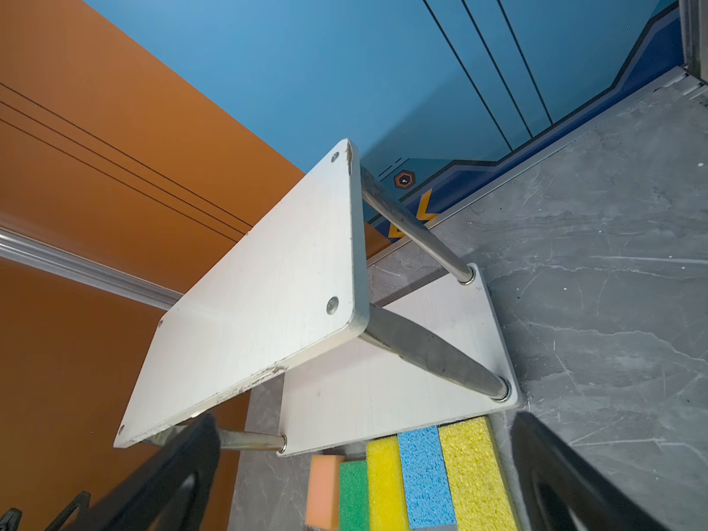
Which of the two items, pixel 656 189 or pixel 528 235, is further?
pixel 528 235

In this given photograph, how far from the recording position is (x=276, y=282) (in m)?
0.278

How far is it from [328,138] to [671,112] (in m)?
0.515

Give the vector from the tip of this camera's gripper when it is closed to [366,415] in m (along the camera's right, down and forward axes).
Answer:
(0.020, 0.183, 0.403)

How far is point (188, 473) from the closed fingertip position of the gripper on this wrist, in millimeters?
48

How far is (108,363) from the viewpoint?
2.547ft

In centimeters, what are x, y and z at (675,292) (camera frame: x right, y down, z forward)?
(37.1, 2.9, 33.1)

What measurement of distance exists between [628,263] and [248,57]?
23.16 inches

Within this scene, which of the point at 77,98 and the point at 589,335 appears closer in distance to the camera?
the point at 589,335

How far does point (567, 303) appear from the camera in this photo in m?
0.406

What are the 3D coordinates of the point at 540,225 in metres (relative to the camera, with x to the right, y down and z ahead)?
(0.307, -0.062, 0.475)

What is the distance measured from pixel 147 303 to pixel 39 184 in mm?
376

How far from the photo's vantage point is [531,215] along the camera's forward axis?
49.3cm

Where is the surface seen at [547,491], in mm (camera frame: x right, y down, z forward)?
(52, 56, 79)

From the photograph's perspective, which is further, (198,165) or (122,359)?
(122,359)

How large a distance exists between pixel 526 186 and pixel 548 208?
64mm

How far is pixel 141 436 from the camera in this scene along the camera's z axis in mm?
396

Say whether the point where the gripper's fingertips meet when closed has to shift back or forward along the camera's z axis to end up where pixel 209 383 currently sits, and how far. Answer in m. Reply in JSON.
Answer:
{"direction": "forward", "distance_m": 0.199}

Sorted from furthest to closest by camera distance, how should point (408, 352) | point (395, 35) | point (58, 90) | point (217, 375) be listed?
point (58, 90) > point (395, 35) > point (217, 375) > point (408, 352)

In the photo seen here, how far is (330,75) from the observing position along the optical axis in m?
0.456

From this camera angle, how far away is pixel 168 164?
1.905 ft

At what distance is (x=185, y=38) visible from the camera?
0.420 m

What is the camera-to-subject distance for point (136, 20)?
40.4cm

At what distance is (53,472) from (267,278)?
29.46 inches

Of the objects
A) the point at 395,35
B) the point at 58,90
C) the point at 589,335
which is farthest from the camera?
the point at 58,90

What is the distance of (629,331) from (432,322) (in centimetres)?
24.1

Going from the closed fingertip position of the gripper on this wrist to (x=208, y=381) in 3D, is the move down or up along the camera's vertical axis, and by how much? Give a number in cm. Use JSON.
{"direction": "down", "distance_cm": 5.8}
